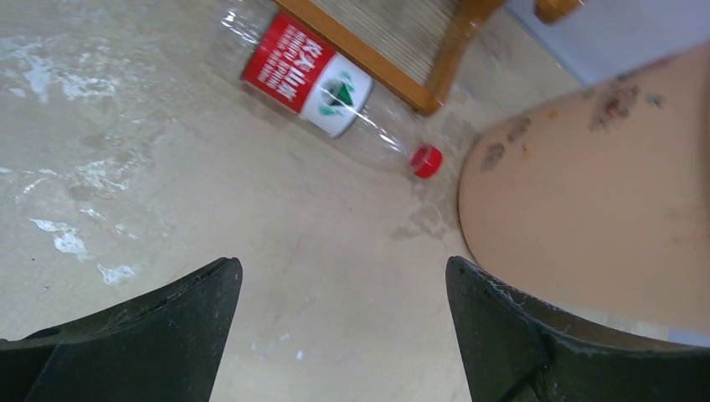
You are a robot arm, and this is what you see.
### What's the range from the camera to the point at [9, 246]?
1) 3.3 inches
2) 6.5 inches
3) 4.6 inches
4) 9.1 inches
4

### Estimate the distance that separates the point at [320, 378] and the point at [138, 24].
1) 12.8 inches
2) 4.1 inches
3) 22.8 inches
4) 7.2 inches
1

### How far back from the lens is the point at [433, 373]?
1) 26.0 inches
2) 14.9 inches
2

